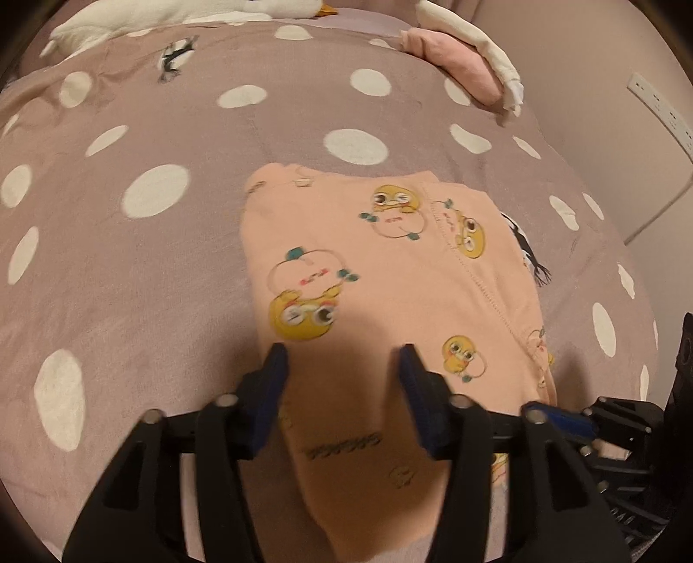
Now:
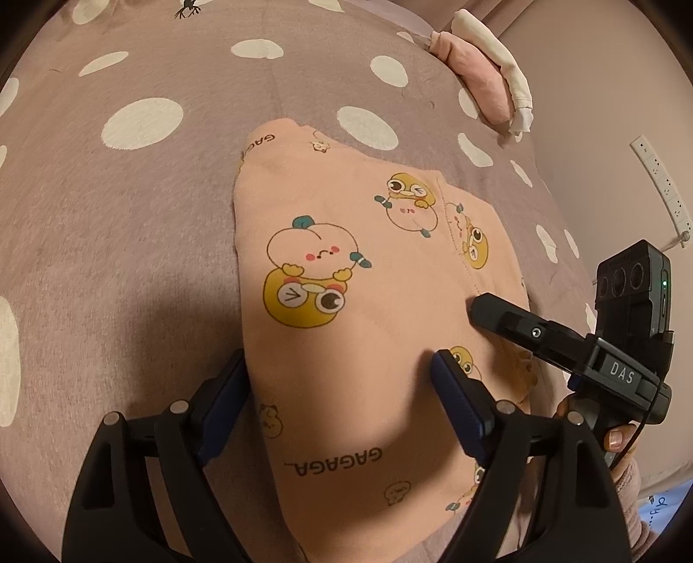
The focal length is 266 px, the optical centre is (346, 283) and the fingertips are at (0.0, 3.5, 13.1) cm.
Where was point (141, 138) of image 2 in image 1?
[157, 205]
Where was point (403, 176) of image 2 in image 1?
[386, 188]
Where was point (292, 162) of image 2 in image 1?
[281, 202]
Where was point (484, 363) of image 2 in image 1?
[488, 348]
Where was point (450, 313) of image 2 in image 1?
[445, 306]
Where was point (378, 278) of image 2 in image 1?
[367, 287]
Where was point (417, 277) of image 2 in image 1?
[407, 279]
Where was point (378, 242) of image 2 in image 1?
[365, 255]
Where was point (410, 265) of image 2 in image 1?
[398, 270]
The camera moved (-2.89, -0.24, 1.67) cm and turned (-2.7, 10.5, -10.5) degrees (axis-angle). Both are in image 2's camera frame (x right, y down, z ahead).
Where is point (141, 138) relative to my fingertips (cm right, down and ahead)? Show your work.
In image 1: (157, 205)
Lens distortion: too large to triangulate
Estimated depth ≈ 11.8 cm
Right of the camera ≈ -13.7 cm
Down from the camera ≈ -9.7 cm
From the fingertips = (right, down, depth) - fingertips = (-13.7, -9.7, 11.8) - (0.0, 3.5, 13.1) = (-13.7, -13.2, -1.3) cm
Would the fingertips close on that exact spot? no
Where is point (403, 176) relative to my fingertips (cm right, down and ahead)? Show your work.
In image 1: (386, 188)
Lens distortion: small
Without the rotation = (386, 188) rotated by (2.7, -10.5, 10.5) degrees = (355, 180)
Disparity in x = 355 - 403 = -48 px
Pixels from centre = 355 - 346 = 9 px
Depth = (focal length · move right - pixels from centre · move ahead) / disparity = (266 · (-2.89) - 9 · 1.67) / (-48) = (-768.74 - 15.03) / (-48) = -783.77 / (-48) = 16.3 cm
Right of the camera ≈ 3.7 cm
Down from the camera ≈ -7.0 cm
From the fingertips = (right, down, depth) - fingertips = (3.7, -7.0, 16.3) - (0.0, 3.5, 13.1) = (3.7, -10.5, 3.2) cm
Would the fingertips close on that exact spot? no
